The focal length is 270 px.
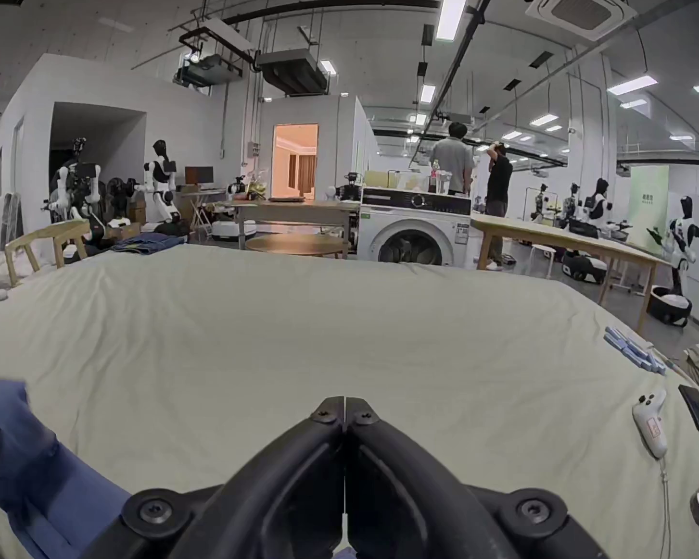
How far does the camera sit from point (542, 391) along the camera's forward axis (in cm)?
33.0

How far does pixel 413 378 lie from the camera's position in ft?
1.23

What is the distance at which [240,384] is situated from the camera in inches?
13.00

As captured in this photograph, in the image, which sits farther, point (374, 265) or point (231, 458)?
point (374, 265)

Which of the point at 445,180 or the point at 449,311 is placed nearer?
the point at 449,311

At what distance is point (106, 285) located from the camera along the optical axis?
22.19 inches

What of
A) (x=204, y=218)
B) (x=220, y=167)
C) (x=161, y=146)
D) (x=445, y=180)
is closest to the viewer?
(x=445, y=180)

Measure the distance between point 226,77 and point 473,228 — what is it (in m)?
6.22

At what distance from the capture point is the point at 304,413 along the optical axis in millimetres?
297

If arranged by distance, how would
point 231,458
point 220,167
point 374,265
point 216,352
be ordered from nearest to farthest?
point 231,458, point 216,352, point 374,265, point 220,167

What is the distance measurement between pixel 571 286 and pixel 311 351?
152.71 inches

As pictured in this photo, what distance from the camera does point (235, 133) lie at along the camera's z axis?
17.358 ft

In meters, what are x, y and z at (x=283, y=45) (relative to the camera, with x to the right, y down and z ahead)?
(-1.579, -5.730, 4.960)

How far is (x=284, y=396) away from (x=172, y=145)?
19.238 ft

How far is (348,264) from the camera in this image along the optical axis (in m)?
0.96

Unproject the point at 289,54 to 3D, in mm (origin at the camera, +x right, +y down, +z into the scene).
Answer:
(-1108, -4253, 3925)

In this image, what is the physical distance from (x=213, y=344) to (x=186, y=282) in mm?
348

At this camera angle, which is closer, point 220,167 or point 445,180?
point 445,180

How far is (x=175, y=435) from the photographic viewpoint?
9.05 inches

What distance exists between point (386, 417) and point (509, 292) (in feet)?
2.19

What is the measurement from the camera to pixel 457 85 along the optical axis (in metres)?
6.52

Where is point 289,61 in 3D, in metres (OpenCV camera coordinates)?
(-1.105, -4.101, 3.986)

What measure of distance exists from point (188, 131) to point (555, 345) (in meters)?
6.44
